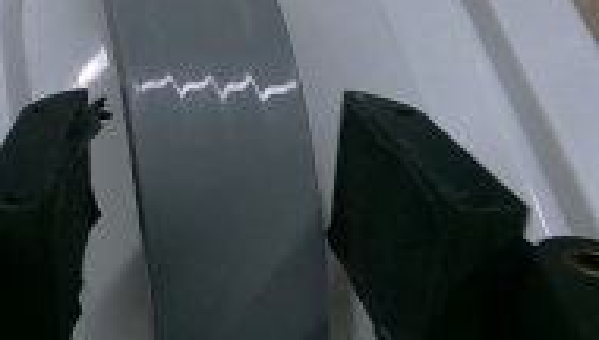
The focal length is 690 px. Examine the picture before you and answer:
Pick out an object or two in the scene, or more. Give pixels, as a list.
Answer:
- grey handle (206, 127)

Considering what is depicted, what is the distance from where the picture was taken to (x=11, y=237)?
69mm

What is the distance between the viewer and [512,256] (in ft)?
0.253

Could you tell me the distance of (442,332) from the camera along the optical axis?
80mm

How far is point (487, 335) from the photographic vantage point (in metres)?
0.081
